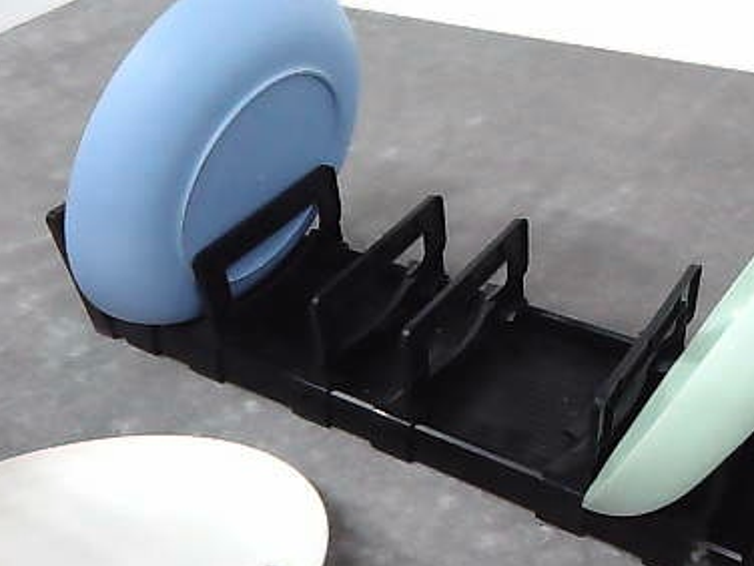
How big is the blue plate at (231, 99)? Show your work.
Actual span ≈ 17.8 cm
Edges: (75, 273), (336, 1)
Span in pixels = √((336 − 75)² + (273 − 1)²) = 377 px
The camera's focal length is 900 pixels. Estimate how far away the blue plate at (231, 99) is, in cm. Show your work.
Depth = focal length × actual span / span in pixels = 900 × 17.8 / 377 = 42.5 cm
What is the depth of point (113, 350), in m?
0.52
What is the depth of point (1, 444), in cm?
46.5
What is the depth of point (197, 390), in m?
0.48
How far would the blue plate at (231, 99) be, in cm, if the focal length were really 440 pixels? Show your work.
Depth = focal length × actual span / span in pixels = 440 × 17.8 / 377 = 20.8 cm
